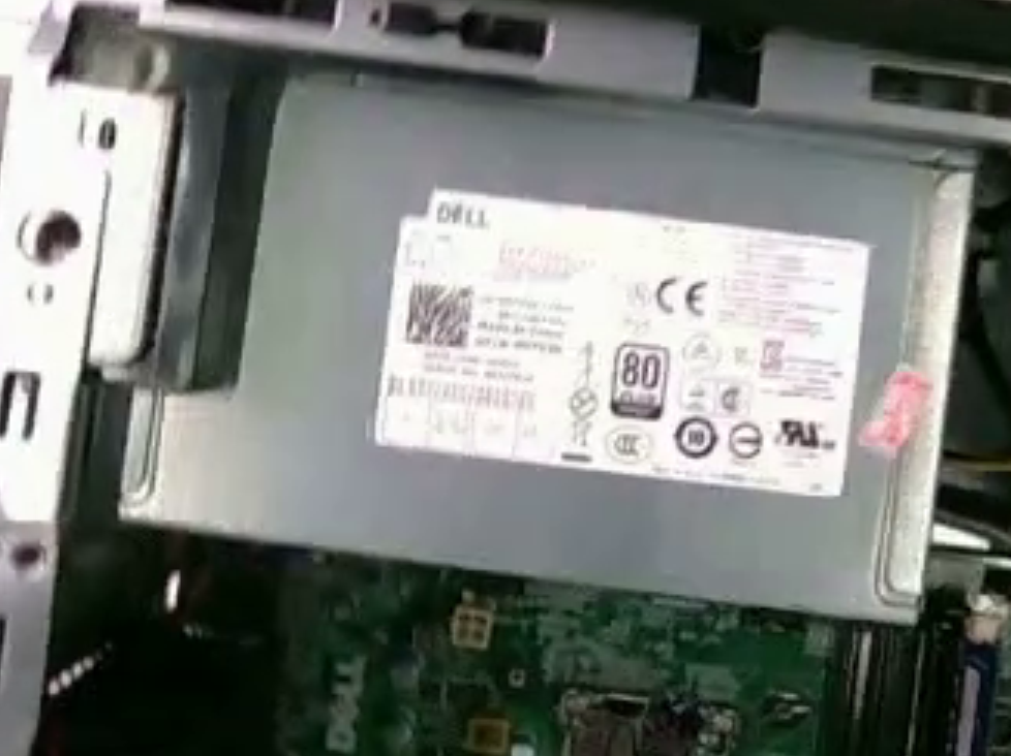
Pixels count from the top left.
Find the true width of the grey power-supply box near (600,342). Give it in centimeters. 7.9
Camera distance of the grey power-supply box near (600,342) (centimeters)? 20.3
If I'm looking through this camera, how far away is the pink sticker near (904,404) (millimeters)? 203
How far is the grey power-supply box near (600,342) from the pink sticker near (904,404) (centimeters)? 5.1
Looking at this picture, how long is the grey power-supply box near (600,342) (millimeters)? 116
